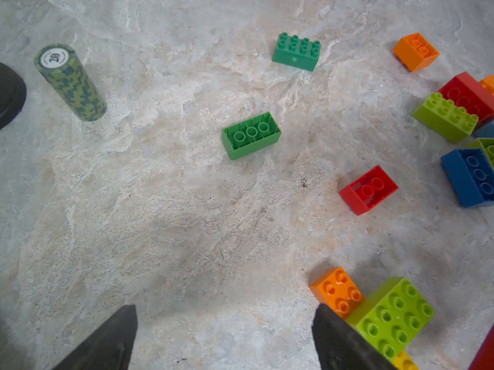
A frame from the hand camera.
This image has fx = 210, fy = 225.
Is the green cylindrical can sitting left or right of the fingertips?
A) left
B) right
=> A
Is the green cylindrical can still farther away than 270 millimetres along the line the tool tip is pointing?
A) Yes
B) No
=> B
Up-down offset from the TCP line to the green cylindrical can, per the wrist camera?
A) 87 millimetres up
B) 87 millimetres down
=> A
